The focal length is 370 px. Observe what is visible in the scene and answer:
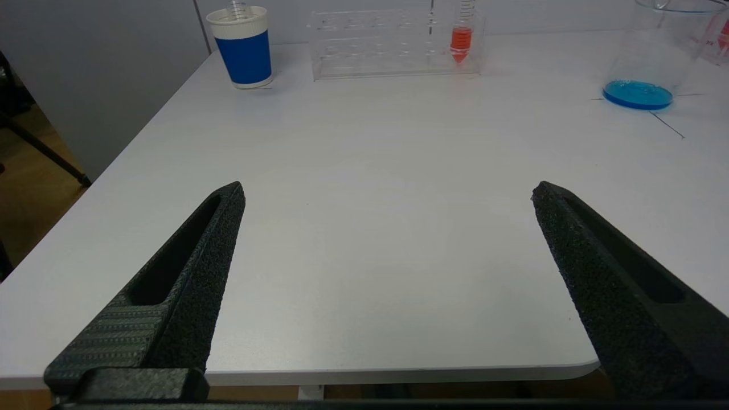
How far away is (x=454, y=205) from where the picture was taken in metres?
0.317

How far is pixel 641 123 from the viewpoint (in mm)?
400

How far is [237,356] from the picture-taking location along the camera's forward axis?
22.5 cm

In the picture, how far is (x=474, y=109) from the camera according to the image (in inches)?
17.51

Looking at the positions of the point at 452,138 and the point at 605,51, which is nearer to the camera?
the point at 452,138

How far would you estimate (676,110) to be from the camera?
415 millimetres

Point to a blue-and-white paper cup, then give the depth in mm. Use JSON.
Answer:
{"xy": [244, 45], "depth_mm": 486}

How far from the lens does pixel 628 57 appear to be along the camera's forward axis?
0.425 meters

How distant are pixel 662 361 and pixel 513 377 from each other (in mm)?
169

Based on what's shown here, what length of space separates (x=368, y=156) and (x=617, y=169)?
23.6cm

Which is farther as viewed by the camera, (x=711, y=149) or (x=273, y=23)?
(x=273, y=23)

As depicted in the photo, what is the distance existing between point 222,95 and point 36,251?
11.61 inches

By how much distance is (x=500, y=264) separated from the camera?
265 mm

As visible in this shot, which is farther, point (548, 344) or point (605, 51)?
point (605, 51)

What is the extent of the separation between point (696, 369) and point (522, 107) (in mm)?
431

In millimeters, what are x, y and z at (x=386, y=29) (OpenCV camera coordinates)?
(43, -290, 616)

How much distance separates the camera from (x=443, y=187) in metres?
0.337

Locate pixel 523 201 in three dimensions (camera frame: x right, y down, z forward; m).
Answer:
(0.140, 0.000, 0.315)
